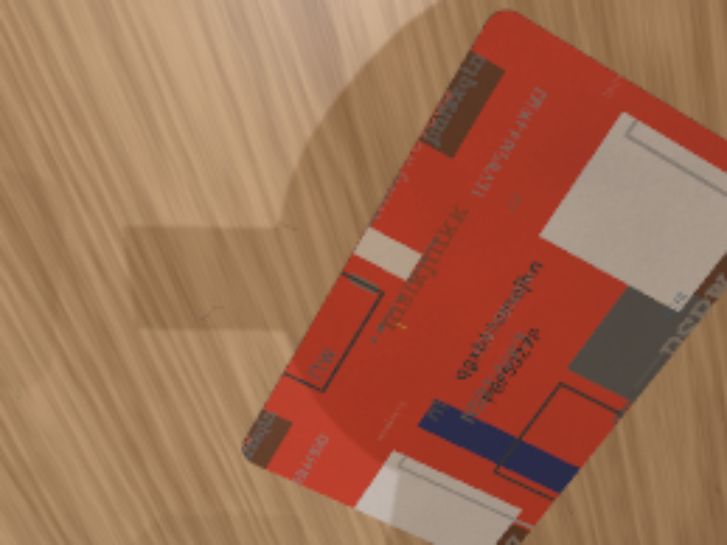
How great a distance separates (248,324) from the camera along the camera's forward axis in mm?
162

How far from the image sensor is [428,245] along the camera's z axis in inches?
6.08

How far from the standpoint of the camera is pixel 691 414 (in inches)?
6.54

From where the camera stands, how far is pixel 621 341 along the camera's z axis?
0.160m

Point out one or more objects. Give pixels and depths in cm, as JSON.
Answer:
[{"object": "card", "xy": [512, 293], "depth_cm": 15.7}]

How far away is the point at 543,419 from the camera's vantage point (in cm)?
16.7
